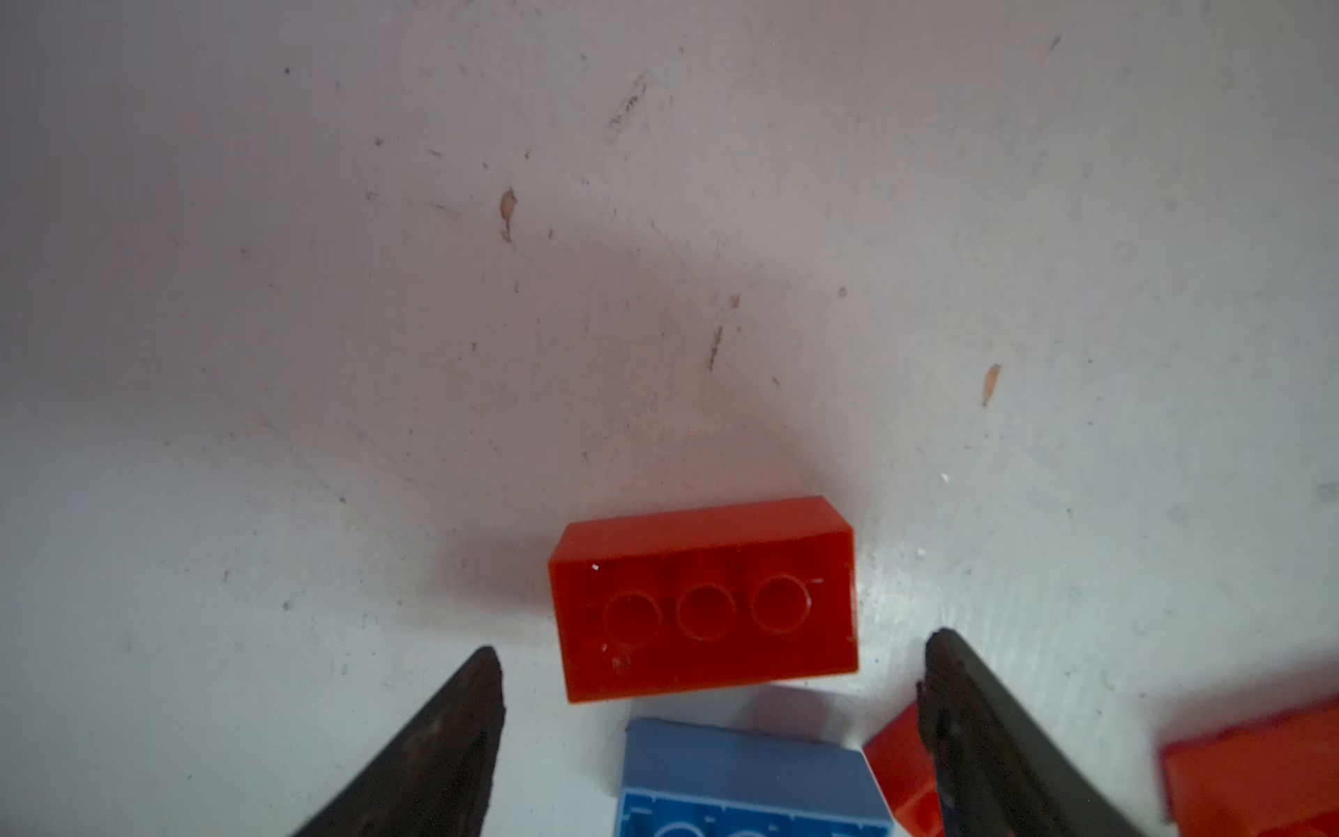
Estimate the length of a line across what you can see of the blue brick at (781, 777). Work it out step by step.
True size ≈ 6.4 cm
Opposite edges: (622, 777), (874, 777)
Size in pixels = 874 - 622 = 252 px
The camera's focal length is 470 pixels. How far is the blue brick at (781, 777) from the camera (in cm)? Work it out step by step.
Distance from the camera = focal length × true size / size in pixels = 470 × 6.4 / 252 = 11.9 cm
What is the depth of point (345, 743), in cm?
12.9
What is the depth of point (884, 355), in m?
0.114
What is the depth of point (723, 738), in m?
0.124
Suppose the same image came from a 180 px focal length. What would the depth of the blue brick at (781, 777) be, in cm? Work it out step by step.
Distance from the camera = focal length × true size / size in pixels = 180 × 6.4 / 252 = 4.6 cm
